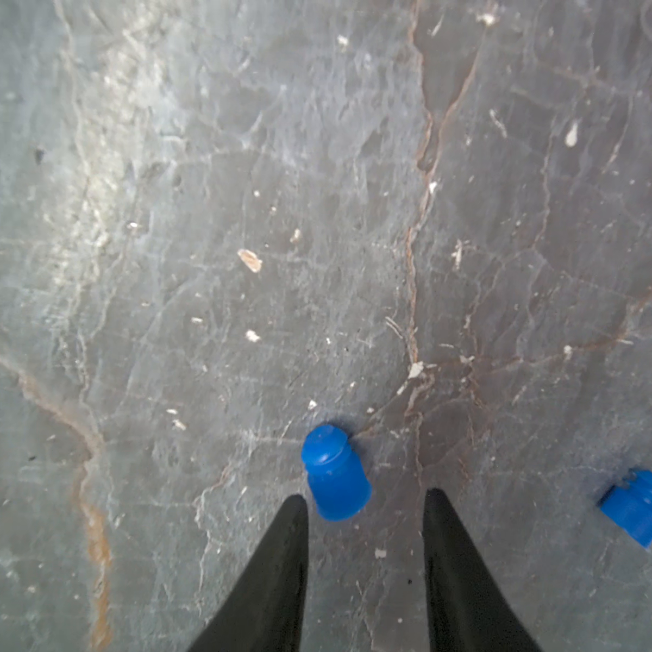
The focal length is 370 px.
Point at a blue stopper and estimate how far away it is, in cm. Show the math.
Pixel: (341, 490)
Edge pixels: (315, 428), (351, 515)
Size in pixels = sqrt((351 - 315)**2 + (515 - 428)**2) = 94 px
Physical size ~ 2.7 cm
Distance = focal length * physical size / size in pixels = 370 * 2.7 / 94 = 10.6 cm
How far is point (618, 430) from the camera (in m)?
0.124
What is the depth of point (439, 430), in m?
0.114
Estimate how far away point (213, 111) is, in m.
0.082
